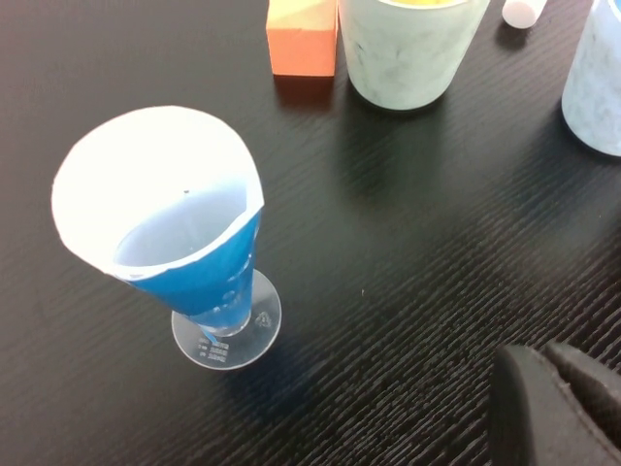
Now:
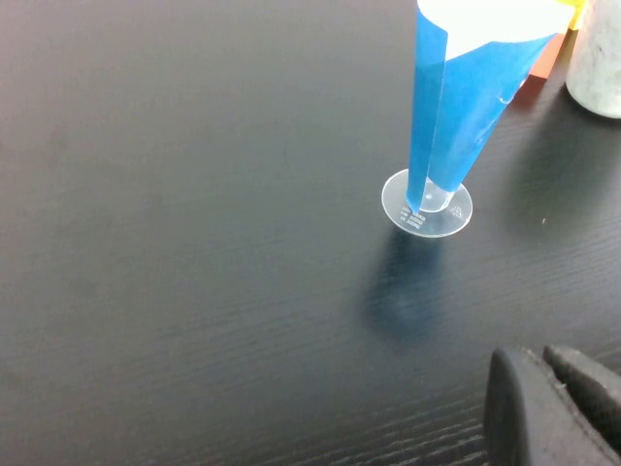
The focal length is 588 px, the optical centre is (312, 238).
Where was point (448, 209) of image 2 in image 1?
[253, 321]
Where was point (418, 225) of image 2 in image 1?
[223, 357]
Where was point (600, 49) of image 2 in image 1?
[360, 47]
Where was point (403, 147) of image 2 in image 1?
hidden
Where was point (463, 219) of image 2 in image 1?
[272, 327]
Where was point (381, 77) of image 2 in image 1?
hidden
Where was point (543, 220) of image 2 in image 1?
[362, 286]
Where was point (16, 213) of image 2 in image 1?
out of view
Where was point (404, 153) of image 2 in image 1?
hidden
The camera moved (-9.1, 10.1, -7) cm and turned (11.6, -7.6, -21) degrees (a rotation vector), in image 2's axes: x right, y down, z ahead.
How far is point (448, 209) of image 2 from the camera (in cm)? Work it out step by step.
Same point in image 1: (253, 321)
Lens distortion: small
Corrected for the turn = (253, 321) rotated by (-11.6, 7.6, 21) degrees = (280, 430)
Parallax in y = 430 - 209 = 221 px
Pixels from centre = 430 - 238 = 192 px
Depth = (focal length × move down - pixels from centre × move ahead) / parallax = (588 × 10.1 - 192 × (-7)) / 221 = (5938.8 - (-1344)) / 221 = 7282.8 / 221 = 33.0 cm
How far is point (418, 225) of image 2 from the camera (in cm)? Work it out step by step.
Same point in image 1: (223, 357)
Lens distortion: small
Corrected for the turn = (223, 357) rotated by (-11.6, 7.6, 21) degrees = (237, 454)
Parallax in y = 454 - 225 = 229 px
Pixels from centre = 454 - 238 = 216 px
Depth = (focal length × move down - pixels from centre × move ahead) / parallax = (588 × 10.1 - 216 × (-7)) / 229 = (5938.8 - (-1512)) / 229 = 7450.8 / 229 = 32.5 cm
